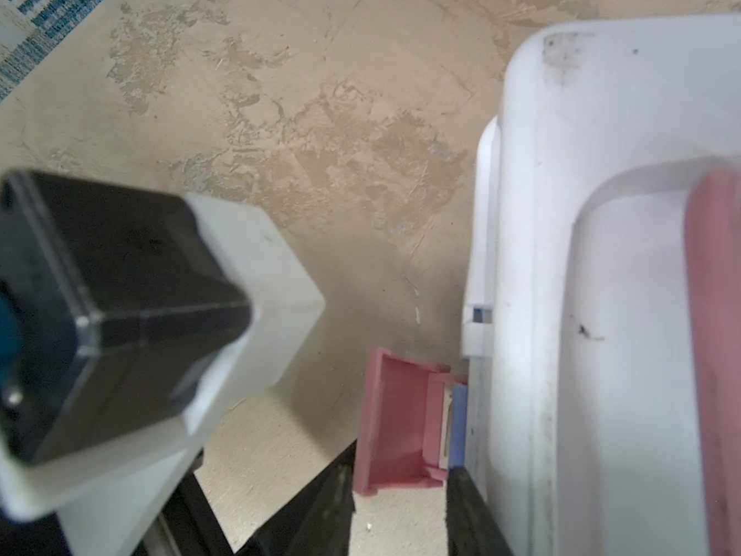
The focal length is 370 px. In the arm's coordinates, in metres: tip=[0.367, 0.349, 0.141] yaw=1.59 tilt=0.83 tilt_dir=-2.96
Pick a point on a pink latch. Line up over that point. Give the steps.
Pink latch: pixel (395, 420)
Where the gripper would land: (423, 469)
Gap right in the image: about -0.010 m
Gap up in the image: about 0.018 m
Image right, in the arm's axes = (cos(yaw), sin(yaw)) = (cos(1.59), sin(1.59)) = (-0.019, 1.000)
Image up, in the arm's axes = (-sin(yaw), cos(yaw)) = (-1.000, -0.019)
Move = gap right * image right + gap up * image up = -0.010 * (-0.019, 1.000) + 0.018 * (-1.000, -0.019) = (-0.018, -0.010) m
New position = tip + move = (0.367, 0.349) + (-0.018, -0.010) = (0.349, 0.339) m
Length of the move = sqrt((-0.018)^2 + (-0.010)^2) = 0.021 m
Lined up already (within 0.02 m)? 0.021 >= 0.02, so no
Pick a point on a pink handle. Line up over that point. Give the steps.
Pink handle: pixel (730, 385)
Where the gripper would land: (423, 469)
Gap right in the image: about 0.065 m
Gap up in the image: about 0.021 m
Image right, in the arm's axes = (cos(yaw), sin(yaw)) = (cos(1.59), sin(1.59)) = (-0.019, 1.000)
Image up, in the arm's axes = (-sin(yaw), cos(yaw)) = (-1.000, -0.019)
Move = gap right * image right + gap up * image up = 0.065 * (-0.019, 1.000) + 0.021 * (-1.000, -0.019) = (-0.022, 0.065) m
New position = tip + move = (0.367, 0.349) + (-0.022, 0.065) = (0.345, 0.414) m
Length of the move = sqrt((-0.022)^2 + 0.065^2) = 0.069 m
Lined up already (within 0.02 m)? 0.069 >= 0.02, so no
